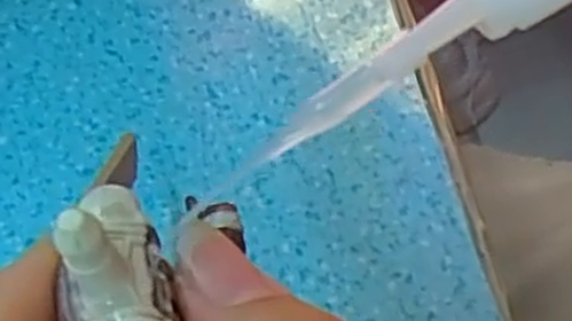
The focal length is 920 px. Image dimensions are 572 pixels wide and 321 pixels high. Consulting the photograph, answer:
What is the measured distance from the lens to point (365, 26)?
0.832 feet

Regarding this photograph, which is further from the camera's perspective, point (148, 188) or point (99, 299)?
point (148, 188)

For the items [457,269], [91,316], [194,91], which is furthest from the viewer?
[194,91]

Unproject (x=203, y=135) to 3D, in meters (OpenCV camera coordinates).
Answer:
(-0.021, -0.006, 0.237)

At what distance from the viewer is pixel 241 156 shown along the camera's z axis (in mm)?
234

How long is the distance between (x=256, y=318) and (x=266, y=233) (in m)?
0.09

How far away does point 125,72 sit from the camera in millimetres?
247

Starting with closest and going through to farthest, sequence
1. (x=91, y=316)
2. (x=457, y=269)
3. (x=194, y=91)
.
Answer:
(x=91, y=316), (x=457, y=269), (x=194, y=91)

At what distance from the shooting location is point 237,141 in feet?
0.77

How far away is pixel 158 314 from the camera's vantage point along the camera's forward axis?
12.7 centimetres

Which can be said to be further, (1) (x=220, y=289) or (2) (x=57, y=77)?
(2) (x=57, y=77)

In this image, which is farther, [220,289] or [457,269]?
[457,269]

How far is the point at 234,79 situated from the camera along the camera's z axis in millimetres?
245

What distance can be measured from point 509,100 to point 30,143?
92.4 centimetres

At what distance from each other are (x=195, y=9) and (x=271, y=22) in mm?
22

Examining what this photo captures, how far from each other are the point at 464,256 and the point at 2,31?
141mm

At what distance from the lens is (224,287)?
0.14 meters

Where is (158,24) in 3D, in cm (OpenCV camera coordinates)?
(-3.6, -3.8, 25.6)

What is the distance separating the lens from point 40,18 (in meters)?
0.26

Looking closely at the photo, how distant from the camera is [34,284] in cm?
13.2

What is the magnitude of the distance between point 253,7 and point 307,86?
31mm

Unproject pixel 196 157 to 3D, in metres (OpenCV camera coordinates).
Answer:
(-0.023, -0.001, 0.233)

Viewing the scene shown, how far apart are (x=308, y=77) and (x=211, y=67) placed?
0.087ft
